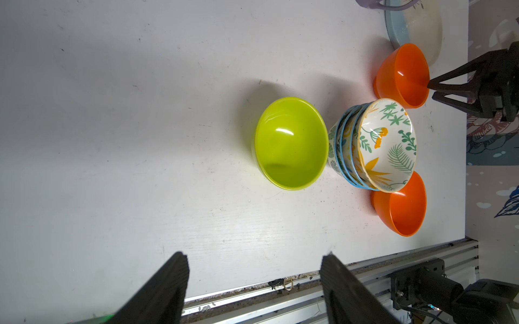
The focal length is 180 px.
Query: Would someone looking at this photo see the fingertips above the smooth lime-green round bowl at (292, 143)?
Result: No.
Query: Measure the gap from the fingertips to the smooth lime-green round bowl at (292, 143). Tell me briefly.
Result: That's about 0.201 m.
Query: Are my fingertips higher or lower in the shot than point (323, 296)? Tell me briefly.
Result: The fingertips are higher in the shot.
